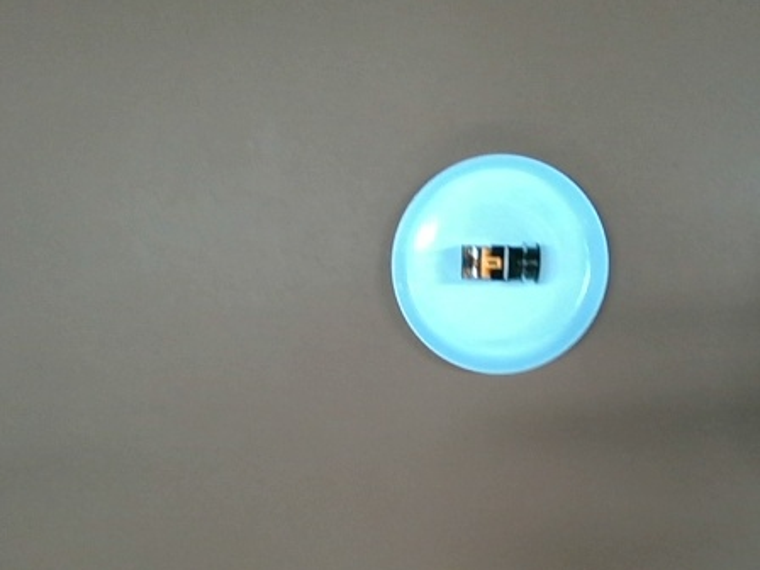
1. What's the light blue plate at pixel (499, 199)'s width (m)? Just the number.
0.186
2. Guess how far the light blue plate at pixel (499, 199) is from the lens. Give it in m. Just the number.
0.565
